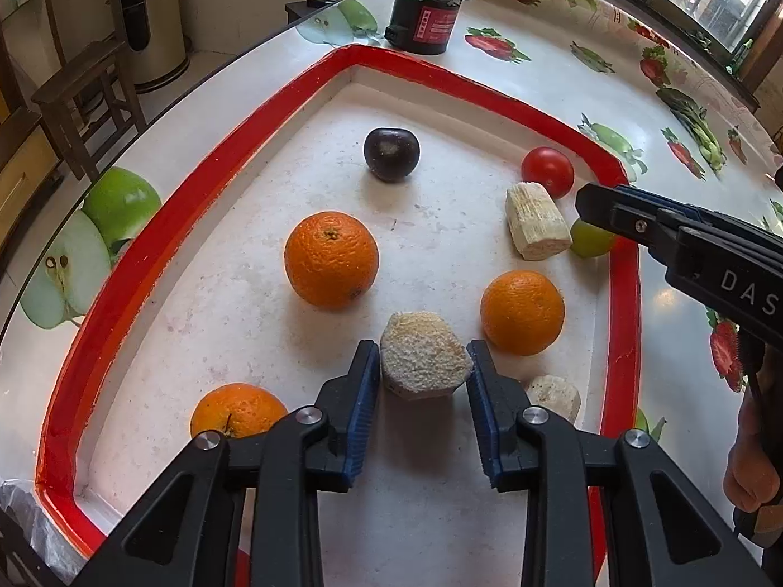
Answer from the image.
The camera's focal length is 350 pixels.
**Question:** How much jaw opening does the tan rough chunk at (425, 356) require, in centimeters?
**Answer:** Roughly 2.8 centimeters.

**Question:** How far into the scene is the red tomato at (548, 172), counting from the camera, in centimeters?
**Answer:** It's about 17.8 centimeters away.

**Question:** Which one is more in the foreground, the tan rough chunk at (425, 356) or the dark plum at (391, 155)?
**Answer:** It looks like the tan rough chunk is nearer.

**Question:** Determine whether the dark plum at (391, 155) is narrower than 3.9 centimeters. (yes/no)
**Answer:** Yes

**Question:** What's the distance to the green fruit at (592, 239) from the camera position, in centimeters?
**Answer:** It's about 17.4 centimeters away.

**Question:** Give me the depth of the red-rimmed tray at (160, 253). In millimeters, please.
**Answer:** The red-rimmed tray at (160, 253) sits about 111 millimeters away.

